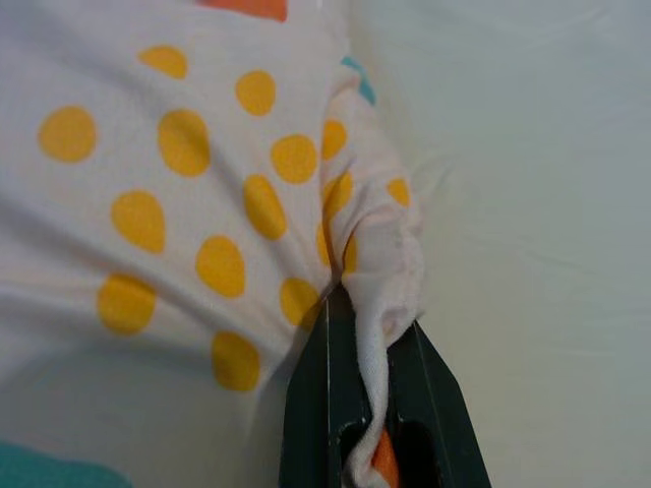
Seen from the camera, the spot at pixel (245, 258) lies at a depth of nine centimetres.
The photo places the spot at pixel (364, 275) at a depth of nine centimetres.
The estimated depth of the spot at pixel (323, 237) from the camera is eleven centimetres.
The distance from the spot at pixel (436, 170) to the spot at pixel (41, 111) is nineteen centimetres.
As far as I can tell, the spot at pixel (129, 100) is nine centimetres from the camera.
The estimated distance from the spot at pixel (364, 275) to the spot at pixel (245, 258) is three centimetres.
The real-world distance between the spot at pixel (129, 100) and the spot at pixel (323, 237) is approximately five centimetres.
